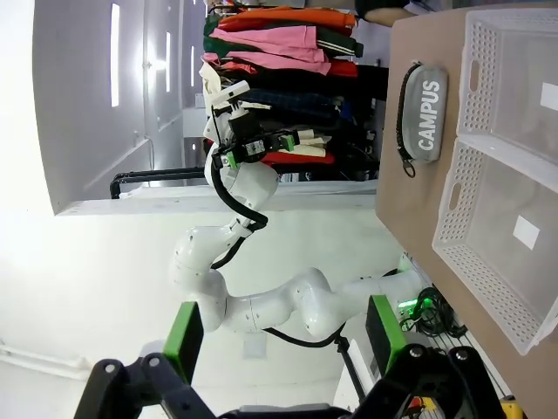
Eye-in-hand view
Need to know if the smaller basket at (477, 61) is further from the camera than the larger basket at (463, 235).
nope
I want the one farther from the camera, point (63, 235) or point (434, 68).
point (63, 235)
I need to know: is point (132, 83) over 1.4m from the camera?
yep
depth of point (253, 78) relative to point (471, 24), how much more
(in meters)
1.208m
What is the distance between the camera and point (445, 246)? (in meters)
0.537m
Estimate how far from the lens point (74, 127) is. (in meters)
1.876m
